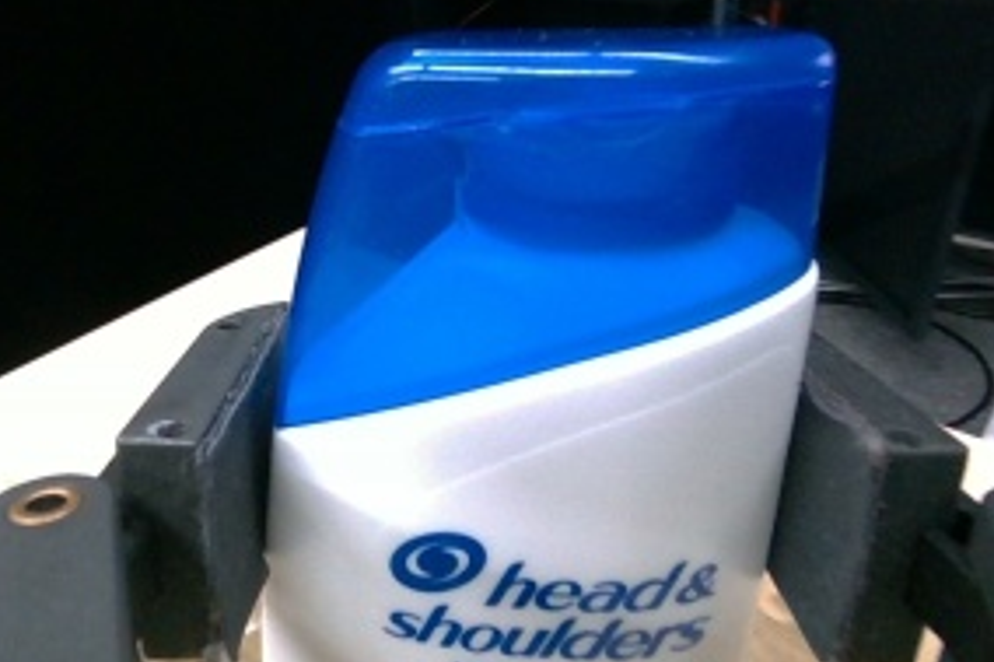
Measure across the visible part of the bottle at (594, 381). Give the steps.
Physical size ≈ 5.3 cm
Endpoints: (286, 355), (795, 399)
Size in the image = sqrt((795 - 286)^2 + (399 - 355)^2) = 511 px
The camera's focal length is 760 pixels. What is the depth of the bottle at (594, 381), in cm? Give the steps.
Distance = focal length * physical size / size in the image = 760 * 5.3 / 511 = 7.9 cm
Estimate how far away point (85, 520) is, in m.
0.063
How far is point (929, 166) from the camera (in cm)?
120.4
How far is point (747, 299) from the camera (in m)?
0.073
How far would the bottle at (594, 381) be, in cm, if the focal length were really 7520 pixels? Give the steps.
Distance = focal length * physical size / size in the image = 7520 * 5.3 / 511 = 78.0 cm
